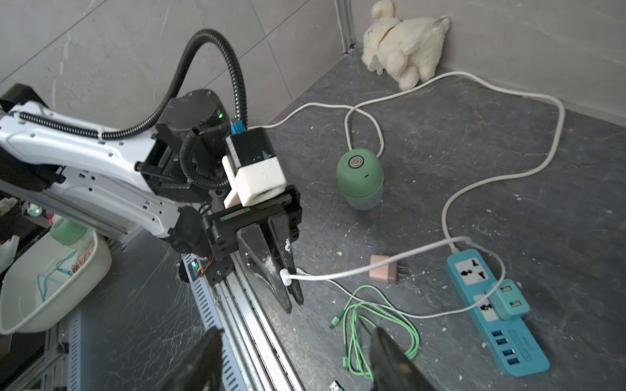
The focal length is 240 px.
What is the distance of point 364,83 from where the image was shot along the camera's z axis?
73.2cm

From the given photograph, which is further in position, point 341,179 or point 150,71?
point 150,71

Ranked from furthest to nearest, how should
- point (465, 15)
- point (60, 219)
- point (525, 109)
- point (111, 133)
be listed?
point (60, 219)
point (465, 15)
point (525, 109)
point (111, 133)

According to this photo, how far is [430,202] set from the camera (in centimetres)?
49.6

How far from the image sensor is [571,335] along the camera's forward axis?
1.135ft

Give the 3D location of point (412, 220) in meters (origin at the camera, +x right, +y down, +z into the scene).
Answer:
(0.195, 0.046, 0.490)

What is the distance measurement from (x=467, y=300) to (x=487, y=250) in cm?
9.9

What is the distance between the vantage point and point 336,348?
42.1 cm

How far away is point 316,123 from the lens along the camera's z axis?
0.717 m

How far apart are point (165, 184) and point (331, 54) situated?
0.832 metres

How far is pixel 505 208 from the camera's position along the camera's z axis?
1.473ft

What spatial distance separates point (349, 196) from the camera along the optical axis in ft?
1.611

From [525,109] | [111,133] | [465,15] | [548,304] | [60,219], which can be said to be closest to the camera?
[111,133]

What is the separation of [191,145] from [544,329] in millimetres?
507

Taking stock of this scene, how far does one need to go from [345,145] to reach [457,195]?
0.913 feet

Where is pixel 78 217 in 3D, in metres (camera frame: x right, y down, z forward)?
(-0.607, 0.054, 0.586)

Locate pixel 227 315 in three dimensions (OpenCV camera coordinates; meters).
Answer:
(-0.189, 0.245, 0.511)

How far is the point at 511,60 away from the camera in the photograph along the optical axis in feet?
1.822

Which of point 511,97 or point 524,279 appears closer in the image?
point 524,279

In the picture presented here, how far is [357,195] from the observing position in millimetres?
473

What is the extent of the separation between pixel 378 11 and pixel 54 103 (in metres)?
0.848

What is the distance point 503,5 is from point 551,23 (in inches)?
3.51
